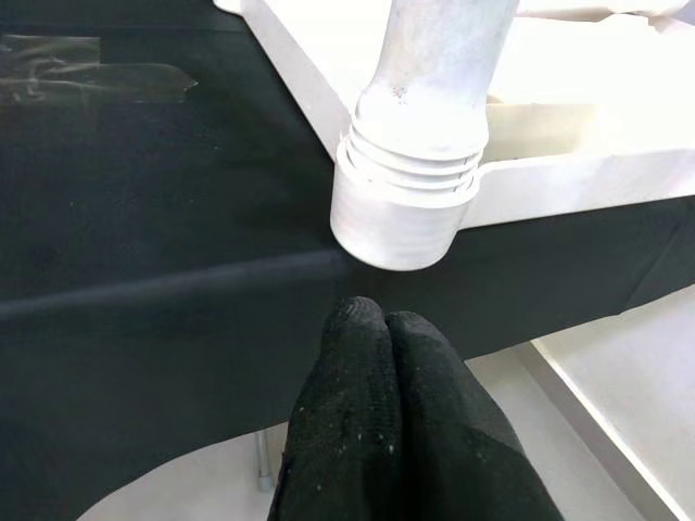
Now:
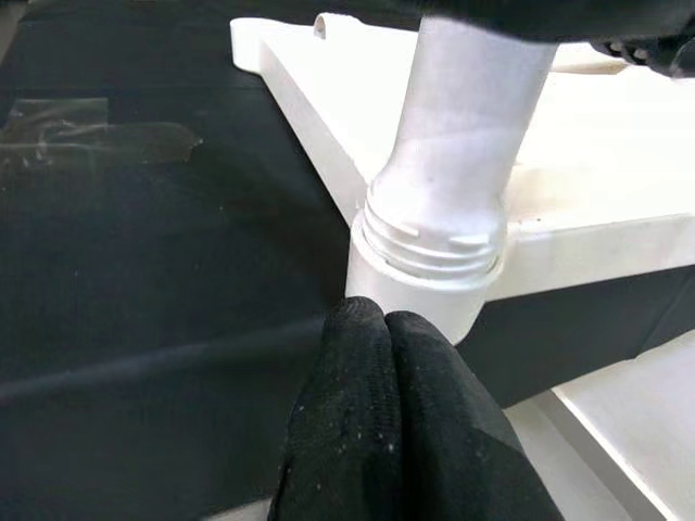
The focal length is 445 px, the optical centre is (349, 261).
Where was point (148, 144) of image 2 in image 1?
[142, 85]
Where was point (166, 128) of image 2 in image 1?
[160, 69]
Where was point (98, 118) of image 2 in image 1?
[90, 57]
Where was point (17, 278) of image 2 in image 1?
[14, 205]
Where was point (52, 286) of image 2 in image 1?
[49, 214]
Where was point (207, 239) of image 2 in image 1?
[202, 176]
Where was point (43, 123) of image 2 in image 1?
[34, 59]
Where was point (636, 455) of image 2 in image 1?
[616, 414]
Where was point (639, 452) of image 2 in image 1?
[618, 411]
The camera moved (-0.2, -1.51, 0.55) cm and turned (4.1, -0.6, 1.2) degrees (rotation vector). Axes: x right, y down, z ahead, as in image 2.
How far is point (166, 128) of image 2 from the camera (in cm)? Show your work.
In image 1: (160, 69)
Lens distortion: small
With the camera's turn undone = (160, 69) rotated by (-4.1, 0.6, -1.2) degrees = (167, 110)
Shift in y = 110 − 128 = -18 px
Pixels from centre = 110 − 261 = -151 px
Depth = (focal length × move down − pixels from centre × move ahead) / shift = (445 × (-1.51) − (-151) × 0.55) / (-18) = (-671.95 − (-83.05)) / (-18) = -588.9 / (-18) = 32.7 cm
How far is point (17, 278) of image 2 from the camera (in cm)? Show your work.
In image 1: (14, 205)
Lens distortion: small
With the camera's turn undone = (14, 205) rotated by (-4.1, 0.6, -1.2) degrees = (22, 244)
Shift in y = 244 − 278 = -34 px
Pixels from centre = 244 − 261 = -17 px
Depth = (focal length × move down − pixels from centre × move ahead) / shift = (445 × (-1.51) − (-17) × 0.55) / (-34) = (-671.95 − (-9.35)) / (-34) = -662.6 / (-34) = 19.5 cm
